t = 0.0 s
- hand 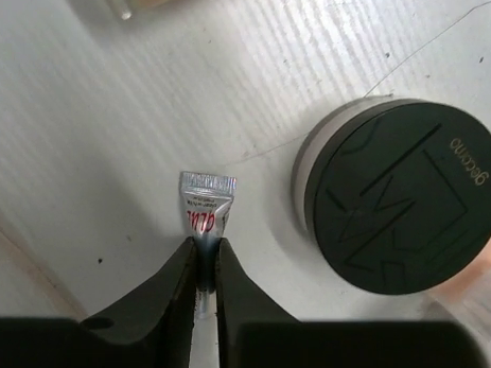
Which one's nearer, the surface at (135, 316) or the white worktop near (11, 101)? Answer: the surface at (135, 316)
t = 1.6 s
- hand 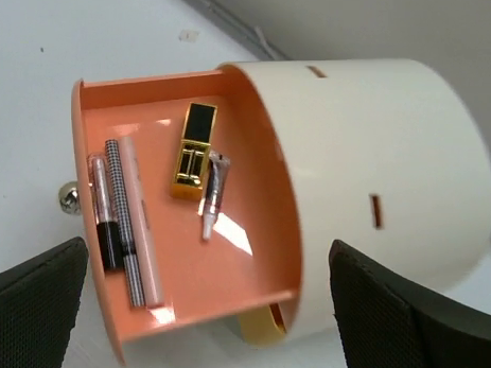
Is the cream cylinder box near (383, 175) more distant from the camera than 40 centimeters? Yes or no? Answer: no
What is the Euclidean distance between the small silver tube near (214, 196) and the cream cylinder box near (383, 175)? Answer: 11.8 centimeters
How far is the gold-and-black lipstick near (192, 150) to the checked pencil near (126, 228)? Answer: 7.4 centimeters
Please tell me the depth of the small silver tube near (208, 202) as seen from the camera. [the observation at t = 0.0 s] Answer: 14.2 centimeters
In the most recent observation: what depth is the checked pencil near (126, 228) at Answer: 28.4 centimeters
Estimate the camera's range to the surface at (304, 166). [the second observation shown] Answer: 25.9 centimeters
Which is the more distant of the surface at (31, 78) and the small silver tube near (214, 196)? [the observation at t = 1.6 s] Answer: the surface at (31, 78)
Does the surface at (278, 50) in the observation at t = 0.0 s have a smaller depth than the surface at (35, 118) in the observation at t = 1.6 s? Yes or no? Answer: yes
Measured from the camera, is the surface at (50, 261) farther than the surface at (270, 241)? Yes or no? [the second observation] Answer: no
